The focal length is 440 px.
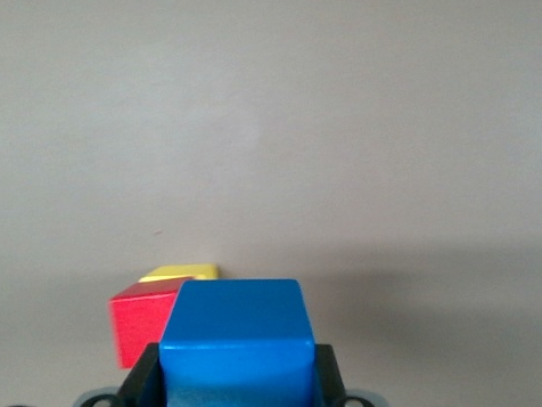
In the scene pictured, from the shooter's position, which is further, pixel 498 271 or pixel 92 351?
pixel 92 351

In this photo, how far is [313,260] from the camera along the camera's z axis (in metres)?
0.38

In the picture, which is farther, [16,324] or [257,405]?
[16,324]

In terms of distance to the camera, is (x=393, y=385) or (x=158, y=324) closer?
(x=158, y=324)

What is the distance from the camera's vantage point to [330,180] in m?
0.37

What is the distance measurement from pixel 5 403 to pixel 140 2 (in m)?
0.38

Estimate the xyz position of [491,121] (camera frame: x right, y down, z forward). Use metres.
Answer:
(0.182, -0.068, 0.363)

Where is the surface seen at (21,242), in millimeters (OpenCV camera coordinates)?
(-226, 35, 396)

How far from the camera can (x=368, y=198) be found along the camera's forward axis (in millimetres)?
373

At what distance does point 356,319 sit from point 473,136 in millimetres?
183

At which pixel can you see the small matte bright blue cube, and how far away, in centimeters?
(237, 372), 14.0 centimeters

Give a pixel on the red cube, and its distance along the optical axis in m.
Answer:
(141, 325), 0.288 m

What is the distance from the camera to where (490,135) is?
1.193ft

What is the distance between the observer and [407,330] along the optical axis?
378mm

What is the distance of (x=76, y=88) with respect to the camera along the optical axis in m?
0.38

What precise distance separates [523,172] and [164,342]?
1.111ft

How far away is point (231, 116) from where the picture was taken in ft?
1.23

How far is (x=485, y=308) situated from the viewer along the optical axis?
37.3 centimetres

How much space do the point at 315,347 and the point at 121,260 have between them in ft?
0.94
